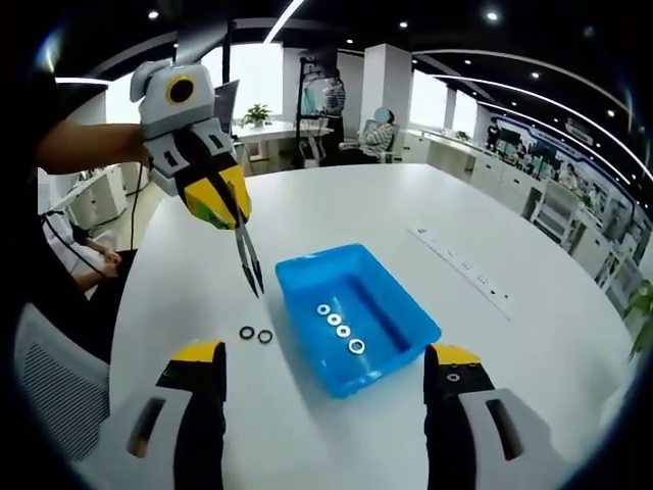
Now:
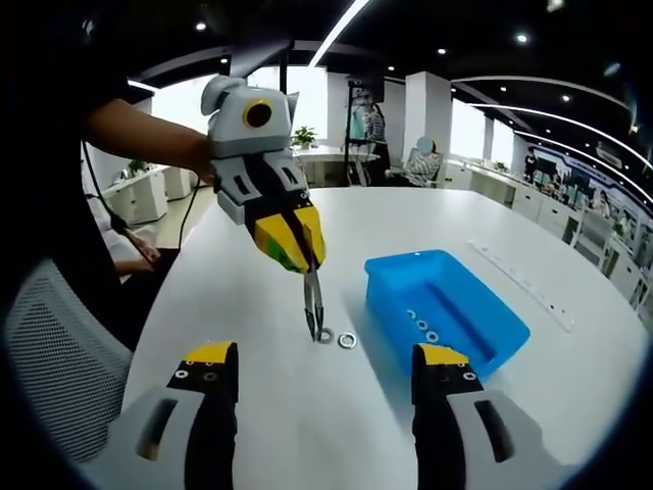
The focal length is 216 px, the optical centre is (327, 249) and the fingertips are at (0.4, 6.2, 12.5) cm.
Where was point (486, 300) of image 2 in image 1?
[399, 297]
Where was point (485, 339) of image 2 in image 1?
[400, 333]
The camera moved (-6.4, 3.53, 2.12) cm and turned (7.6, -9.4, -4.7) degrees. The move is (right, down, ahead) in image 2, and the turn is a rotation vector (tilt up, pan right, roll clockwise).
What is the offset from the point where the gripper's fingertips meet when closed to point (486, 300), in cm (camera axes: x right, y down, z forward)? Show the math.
Same point in image 1: (399, 297)
Lens distortion: too large to triangulate
Depth by eye ≈ 18.6 cm
Right of the camera ≈ 17.5 cm
Down from the camera ≈ 5.6 cm
From the fingertips = (right, down, depth) - fingertips = (17.5, 5.6, 18.6) - (0.4, 6.2, 12.5) = (17.1, -0.6, 6.1) cm
Between the fingers? no
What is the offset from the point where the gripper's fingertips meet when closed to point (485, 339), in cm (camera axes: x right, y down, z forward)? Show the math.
Same point in image 1: (400, 333)
Lens distortion: too large to triangulate
Depth by eye ≈ 17.8 cm
Right of the camera ≈ 17.6 cm
Down from the camera ≈ 10.0 cm
From the fingertips = (right, down, depth) - fingertips = (17.6, 10.0, 17.8) - (0.4, 6.2, 12.5) = (17.2, 3.8, 5.3) cm
Between the fingers? no
